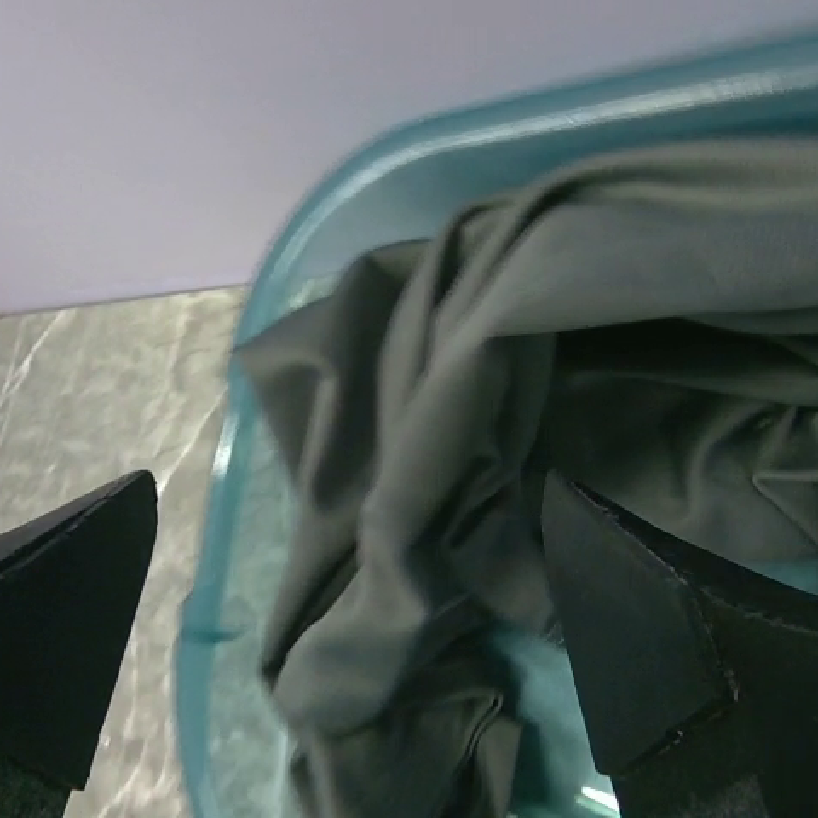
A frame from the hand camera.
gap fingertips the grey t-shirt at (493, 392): 4.7 cm.
